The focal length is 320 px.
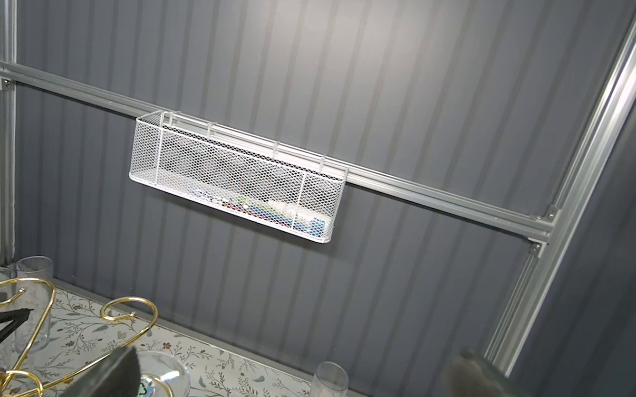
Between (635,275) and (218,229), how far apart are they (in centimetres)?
69.6

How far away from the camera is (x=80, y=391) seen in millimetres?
70

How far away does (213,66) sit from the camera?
24.63 inches

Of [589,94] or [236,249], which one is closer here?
[589,94]

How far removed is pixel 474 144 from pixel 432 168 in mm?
83

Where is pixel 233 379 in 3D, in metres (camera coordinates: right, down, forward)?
(-0.180, 0.354, 0.678)

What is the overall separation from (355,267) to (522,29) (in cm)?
50.4

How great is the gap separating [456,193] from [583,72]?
0.271 m

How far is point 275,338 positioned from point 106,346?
360 mm

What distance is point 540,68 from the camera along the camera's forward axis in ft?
1.844

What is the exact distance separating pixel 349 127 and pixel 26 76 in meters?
0.735

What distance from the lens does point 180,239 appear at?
2.416 ft

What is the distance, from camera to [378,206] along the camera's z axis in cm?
65.6

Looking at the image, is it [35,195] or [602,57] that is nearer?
[602,57]

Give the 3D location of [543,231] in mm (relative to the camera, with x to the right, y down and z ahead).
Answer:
(401, 54, 608)

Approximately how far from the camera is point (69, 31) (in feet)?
2.124

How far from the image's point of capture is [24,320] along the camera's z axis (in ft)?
1.279

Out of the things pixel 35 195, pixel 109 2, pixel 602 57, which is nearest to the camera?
pixel 602 57

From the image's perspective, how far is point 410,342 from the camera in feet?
2.373

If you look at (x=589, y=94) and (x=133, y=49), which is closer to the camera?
(x=589, y=94)

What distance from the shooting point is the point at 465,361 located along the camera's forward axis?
9.8cm

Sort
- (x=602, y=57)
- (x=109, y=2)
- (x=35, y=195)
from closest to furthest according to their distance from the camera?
(x=602, y=57) < (x=109, y=2) < (x=35, y=195)

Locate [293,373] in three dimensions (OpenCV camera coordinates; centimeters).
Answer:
(-5.9, 36.8, 73.8)
